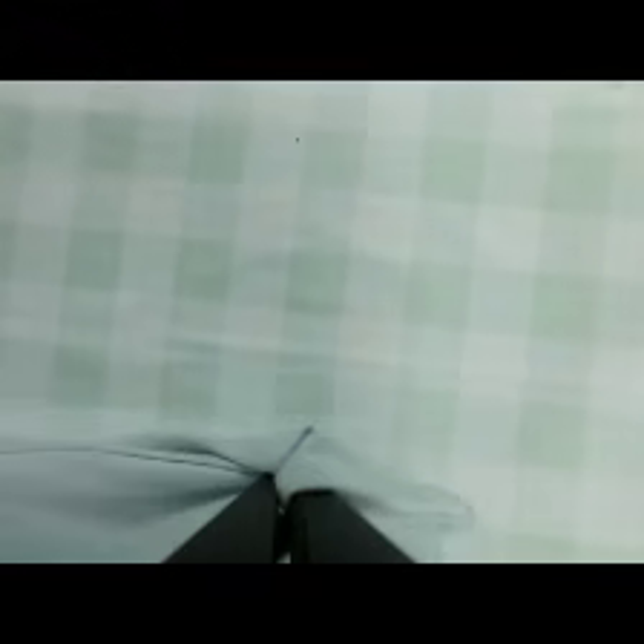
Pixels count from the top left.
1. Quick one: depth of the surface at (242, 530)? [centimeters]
14.8 centimeters.
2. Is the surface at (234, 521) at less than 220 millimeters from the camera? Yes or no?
Yes.
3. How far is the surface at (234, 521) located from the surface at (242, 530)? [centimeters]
0.6 centimeters.
